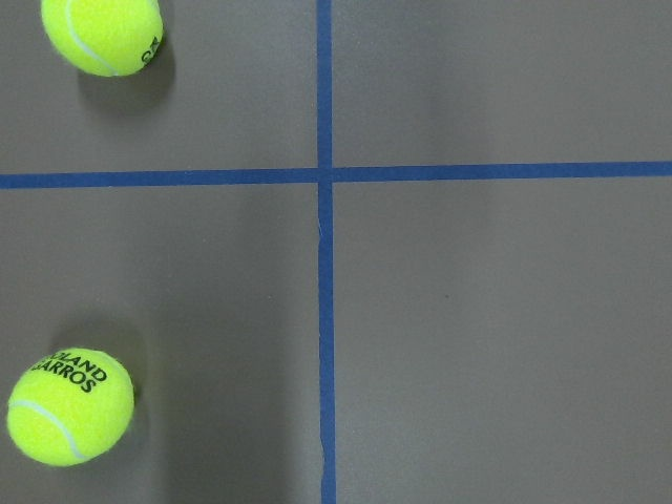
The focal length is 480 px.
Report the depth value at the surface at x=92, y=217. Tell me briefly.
From the lens, the surface at x=92, y=217 is about 0.335 metres away.
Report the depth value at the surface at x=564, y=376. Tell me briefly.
From the lens, the surface at x=564, y=376 is about 0.327 metres away.
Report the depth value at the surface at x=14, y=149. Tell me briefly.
From the lens, the surface at x=14, y=149 is about 0.337 metres away.
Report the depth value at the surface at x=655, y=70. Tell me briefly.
From the lens, the surface at x=655, y=70 is about 0.329 metres away.
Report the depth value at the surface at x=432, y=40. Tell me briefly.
From the lens, the surface at x=432, y=40 is about 0.332 metres away.
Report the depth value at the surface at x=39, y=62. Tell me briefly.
From the lens, the surface at x=39, y=62 is about 0.337 metres away.
